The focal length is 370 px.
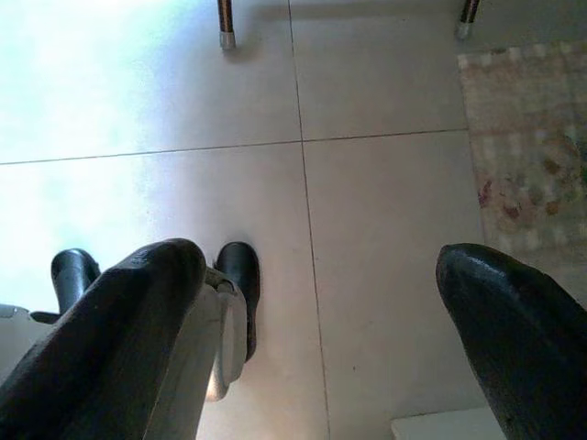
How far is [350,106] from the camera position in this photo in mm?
636

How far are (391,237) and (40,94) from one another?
24.29 inches

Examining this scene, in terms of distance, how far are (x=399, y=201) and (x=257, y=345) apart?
34.1 cm

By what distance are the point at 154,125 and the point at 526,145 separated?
65.0cm

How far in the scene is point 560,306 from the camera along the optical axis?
2.57 inches

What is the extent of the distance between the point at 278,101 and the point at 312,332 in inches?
15.45

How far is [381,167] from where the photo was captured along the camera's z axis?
0.64 m

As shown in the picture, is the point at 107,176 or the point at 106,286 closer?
the point at 106,286

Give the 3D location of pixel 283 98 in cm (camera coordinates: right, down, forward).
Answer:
(-1.7, -19.9, 62.7)

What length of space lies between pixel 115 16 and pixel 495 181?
703 mm

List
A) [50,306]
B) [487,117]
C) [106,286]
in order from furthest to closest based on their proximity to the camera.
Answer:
[487,117], [50,306], [106,286]

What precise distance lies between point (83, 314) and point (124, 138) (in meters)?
0.60

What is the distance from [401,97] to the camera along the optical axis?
645 millimetres

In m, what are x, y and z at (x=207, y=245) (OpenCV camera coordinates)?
(-0.142, 0.048, 0.608)

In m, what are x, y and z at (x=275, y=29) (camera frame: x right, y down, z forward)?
(-0.032, -0.318, 0.631)

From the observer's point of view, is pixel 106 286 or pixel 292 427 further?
pixel 292 427

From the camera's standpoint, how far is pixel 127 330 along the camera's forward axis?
6.3 centimetres

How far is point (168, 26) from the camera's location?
0.61 meters

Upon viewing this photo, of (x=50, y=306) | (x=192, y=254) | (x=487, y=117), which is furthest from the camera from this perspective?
(x=487, y=117)

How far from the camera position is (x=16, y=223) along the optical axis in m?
0.59

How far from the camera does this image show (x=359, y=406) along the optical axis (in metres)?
0.62

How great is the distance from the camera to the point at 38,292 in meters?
0.58

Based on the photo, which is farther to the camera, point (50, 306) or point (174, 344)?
point (50, 306)
